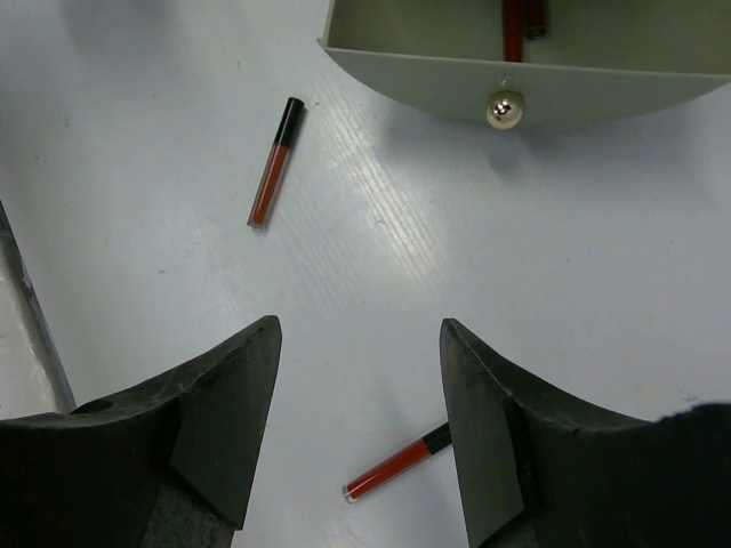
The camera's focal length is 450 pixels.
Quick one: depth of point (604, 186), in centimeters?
It's roughly 30.7 cm from the lens.
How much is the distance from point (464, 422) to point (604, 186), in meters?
Close to 0.259 m.
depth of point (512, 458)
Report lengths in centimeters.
Roughly 7.1 cm.
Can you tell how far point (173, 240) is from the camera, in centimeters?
About 35.3 cm.
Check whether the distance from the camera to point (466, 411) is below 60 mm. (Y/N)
N
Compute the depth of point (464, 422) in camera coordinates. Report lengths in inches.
4.3 in.
